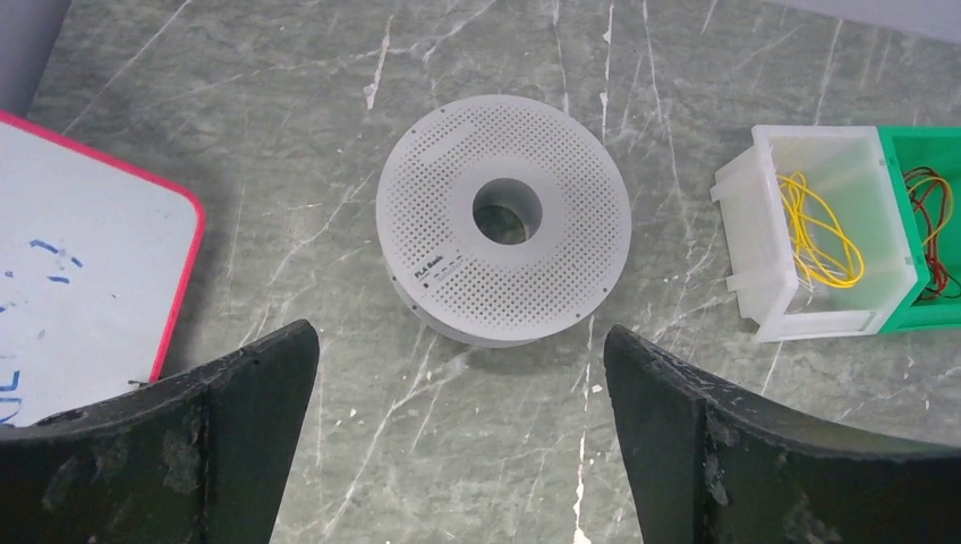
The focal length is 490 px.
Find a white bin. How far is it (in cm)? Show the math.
Location: (835, 153)
Endpoints: (793, 126), (832, 335)
Apparent size = sqrt((832 - 793)^2 + (335 - 126)^2) = 213 px
Actual size: about 18.8 cm
Depth = focal length * actual size / apparent size = 490 * 18.8 / 213 = 43.2 cm
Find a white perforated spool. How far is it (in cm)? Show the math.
Location: (499, 294)
Endpoints: (385, 257), (621, 178)
Apparent size = sqrt((621 - 385)^2 + (257 - 178)^2) = 249 px
Actual size: about 19.8 cm
Depth = focal length * actual size / apparent size = 490 * 19.8 / 249 = 39.0 cm
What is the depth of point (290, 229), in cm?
41.8
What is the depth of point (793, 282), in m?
0.38
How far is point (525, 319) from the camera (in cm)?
35.9
